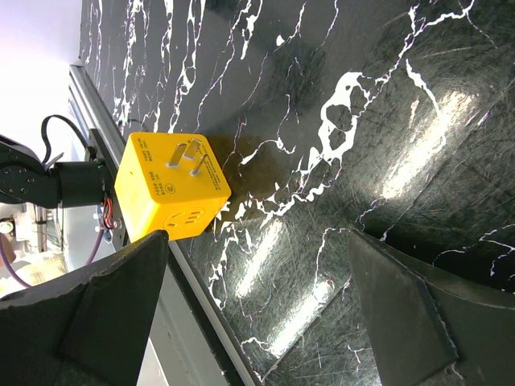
Q: Do you need to move left to be aligned with the yellow cube at 170,185? Write 1 for yes and 0 for no.
A: 1
Q: if the hand moves 110 mm straight ahead, does it still fall short of the yellow cube at 170,185
Write 1 for yes and 0 for no.
A: 0
